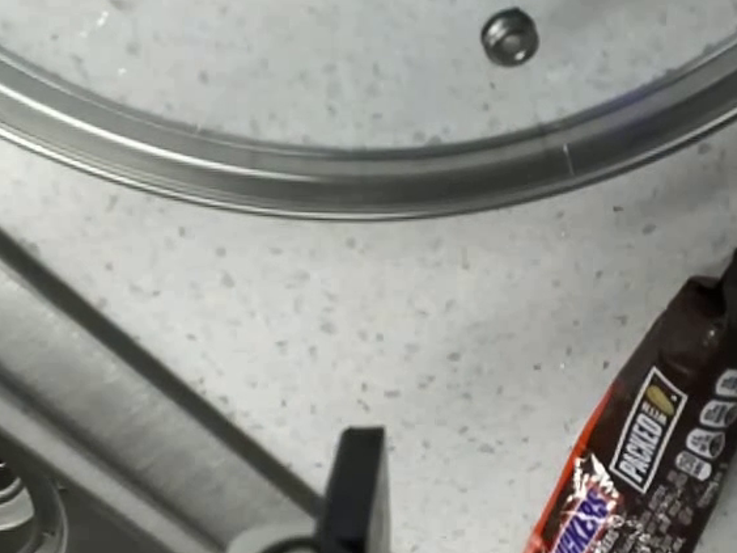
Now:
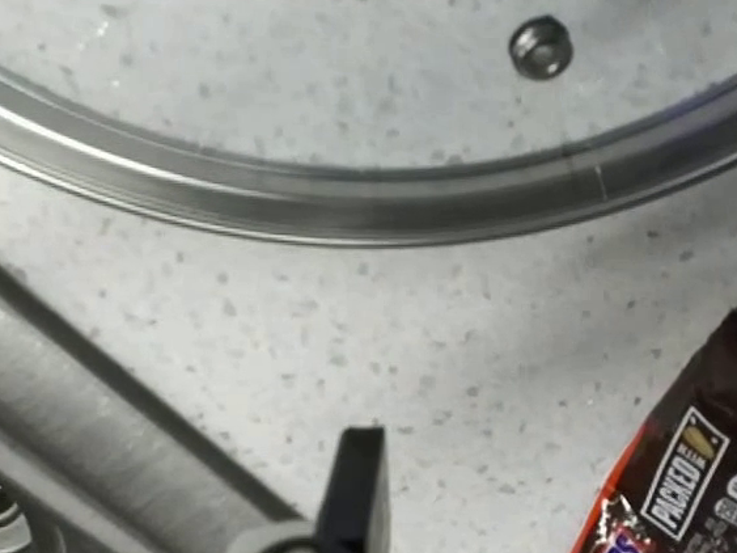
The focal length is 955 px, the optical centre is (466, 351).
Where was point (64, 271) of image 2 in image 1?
[74, 246]
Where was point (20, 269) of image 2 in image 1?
[33, 244]
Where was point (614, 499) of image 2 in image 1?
[585, 457]
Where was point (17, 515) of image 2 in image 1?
[20, 490]
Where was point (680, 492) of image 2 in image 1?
[644, 447]
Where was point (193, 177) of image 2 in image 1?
[193, 156]
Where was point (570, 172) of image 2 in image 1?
[541, 151]
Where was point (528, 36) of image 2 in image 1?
[498, 26]
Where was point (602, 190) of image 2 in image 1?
[569, 167]
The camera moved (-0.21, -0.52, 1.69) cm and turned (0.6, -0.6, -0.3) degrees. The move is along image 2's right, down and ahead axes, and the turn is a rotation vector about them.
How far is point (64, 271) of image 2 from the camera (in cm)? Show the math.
Match in image 1: (74, 246)
Lens distortion: small
Corrected for the turn = (74, 246) rotated by (-0.6, 0.6, 0.3) degrees = (87, 255)
Parallax in x = 87 - 64 = 23 px
Pixels from centre = 87 - 466 = -379 px
Depth = (focal length × move right - pixels from centre × move ahead) / parallax = (955 × (-0.21) - (-379) × 1.69) / 23 = (-200.55 - (-640.51)) / 23 = 439.96 / 23 = 19.1 cm
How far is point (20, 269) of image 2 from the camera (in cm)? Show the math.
Match in image 1: (33, 244)
Lens distortion: small
Corrected for the turn = (33, 244) rotated by (-0.6, 0.6, 0.3) degrees = (46, 252)
Parallax in x = 46 - 20 = 26 px
Pixels from centre = 46 - 466 = -420 px
Depth = (focal length × move right - pixels from centre × move ahead) / parallax = (955 × (-0.21) - (-420) × 1.69) / 26 = (-200.55 - (-709.8)) / 26 = 509.25 / 26 = 19.6 cm
